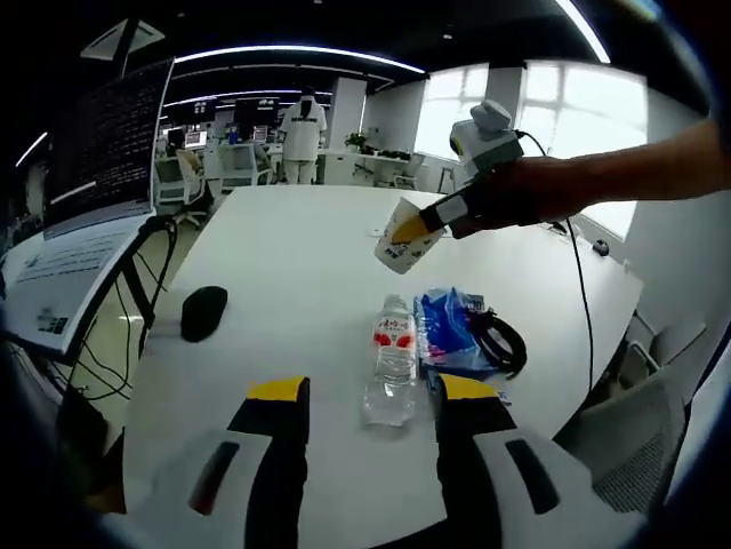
lens-to-spot at pixel (483,248) distance:
2.2 feet
the spot at pixel (569,254) depth value:
2.8 feet
depth of the spot at pixel (197,176):
6.3 feet
sensor-to-spot at pixel (271,120) distance:
8.3 feet
the spot at pixel (399,132) depth (from camera):
15.9 feet
